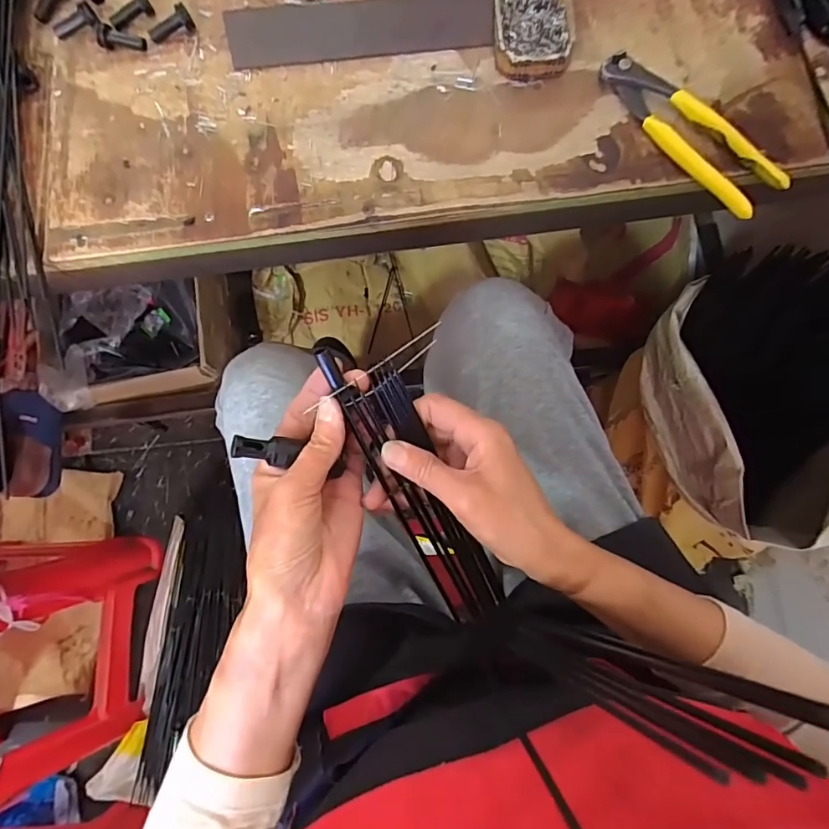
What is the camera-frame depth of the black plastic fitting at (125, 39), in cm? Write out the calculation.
Edges: (96, 31), (146, 50)
Actual size across the line of sight ~ 4.6 cm
Size in the image = sqrt((146 - 96)**2 + (50 - 31)**2) = 53 px
Focal length ~ 490 px
Distance from the camera = focal length * actual size / size in the image = 490 * 4.6 / 53 = 42.5 cm
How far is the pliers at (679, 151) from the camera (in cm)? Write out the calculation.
Edges: (600, 70), (753, 207)
Actual size across the line of sight ~ 15.6 cm
Size in the image = sqrt((753 - 600)**2 + (207 - 70)**2) = 205 px
Distance from the camera = focal length * actual size / size in the image = 490 * 15.6 / 205 = 37.3 cm
